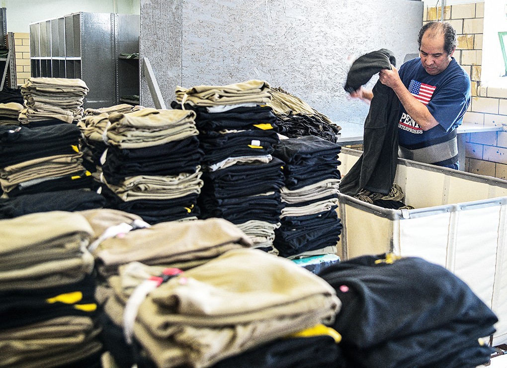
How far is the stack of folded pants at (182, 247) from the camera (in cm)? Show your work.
Edges: (94, 256), (243, 232)
Actual size ≈ 35.0 cm
Size in the image = √((243 - 94)² + (256 - 232)²) = 151 px
Focal length ≈ 530 px
Depth = focal length × actual size / size in the image = 530 × 35.0 / 151 = 122.8 cm
